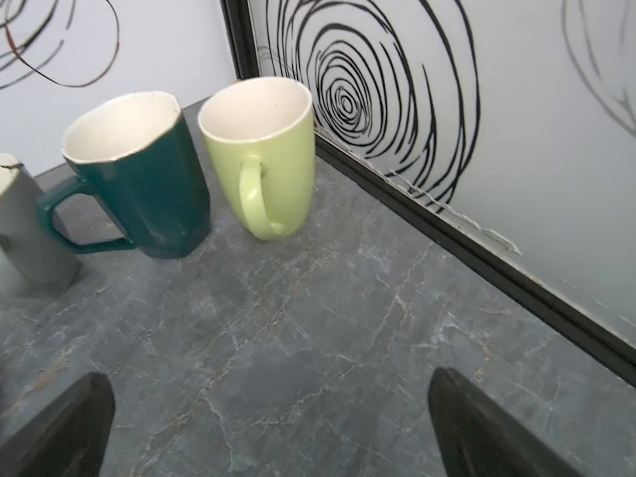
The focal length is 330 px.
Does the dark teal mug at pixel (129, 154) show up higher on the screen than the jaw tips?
Yes.
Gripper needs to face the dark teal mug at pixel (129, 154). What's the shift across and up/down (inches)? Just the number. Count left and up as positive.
+3, +1
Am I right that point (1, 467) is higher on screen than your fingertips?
No.
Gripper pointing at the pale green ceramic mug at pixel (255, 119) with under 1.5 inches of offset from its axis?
Yes.
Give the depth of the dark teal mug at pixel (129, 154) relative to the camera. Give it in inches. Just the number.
8
